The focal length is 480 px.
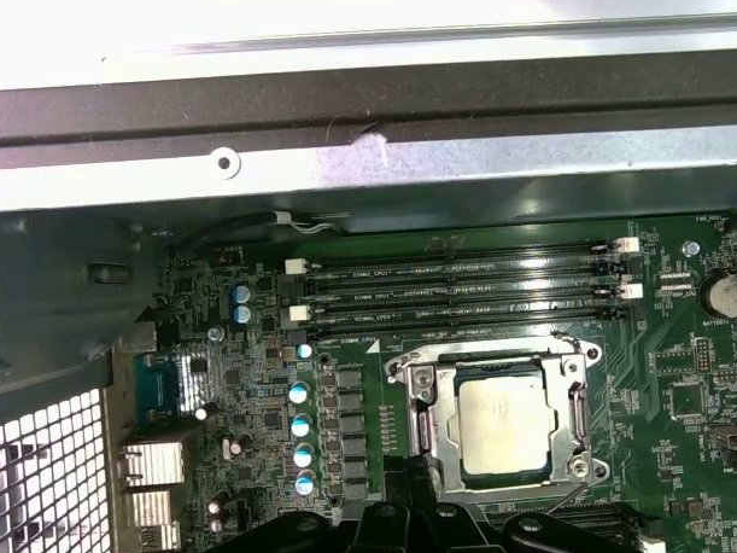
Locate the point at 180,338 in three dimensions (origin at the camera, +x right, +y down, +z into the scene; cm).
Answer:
(-8.7, 2.9, 22.1)

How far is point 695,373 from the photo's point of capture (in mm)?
225

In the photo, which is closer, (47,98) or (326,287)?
(47,98)

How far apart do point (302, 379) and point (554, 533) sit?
0.139 m

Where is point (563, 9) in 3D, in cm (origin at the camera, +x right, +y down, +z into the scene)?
(10.2, -14.0, 24.7)

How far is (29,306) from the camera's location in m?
0.111

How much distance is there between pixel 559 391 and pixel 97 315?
0.189 metres

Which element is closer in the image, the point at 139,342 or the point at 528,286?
the point at 139,342

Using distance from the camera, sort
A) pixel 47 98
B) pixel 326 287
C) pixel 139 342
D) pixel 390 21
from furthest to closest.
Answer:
pixel 390 21
pixel 326 287
pixel 139 342
pixel 47 98

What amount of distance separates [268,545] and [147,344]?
125 mm

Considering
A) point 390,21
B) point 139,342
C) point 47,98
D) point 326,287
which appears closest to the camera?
point 47,98

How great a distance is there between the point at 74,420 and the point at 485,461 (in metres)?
0.167

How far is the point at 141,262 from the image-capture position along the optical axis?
164 millimetres

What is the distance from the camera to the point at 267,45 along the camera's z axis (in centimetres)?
24.7

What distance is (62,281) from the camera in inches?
4.76

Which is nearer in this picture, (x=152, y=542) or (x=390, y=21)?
(x=152, y=542)

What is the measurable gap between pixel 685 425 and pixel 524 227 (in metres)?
0.124

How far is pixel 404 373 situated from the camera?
220 millimetres

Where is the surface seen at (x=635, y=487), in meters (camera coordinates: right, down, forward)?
(0.127, 0.100, 0.223)

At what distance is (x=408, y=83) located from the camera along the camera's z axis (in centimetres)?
7.4

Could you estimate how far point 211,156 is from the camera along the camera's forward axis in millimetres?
74

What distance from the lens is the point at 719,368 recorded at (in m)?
0.225

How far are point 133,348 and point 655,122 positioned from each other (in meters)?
0.194
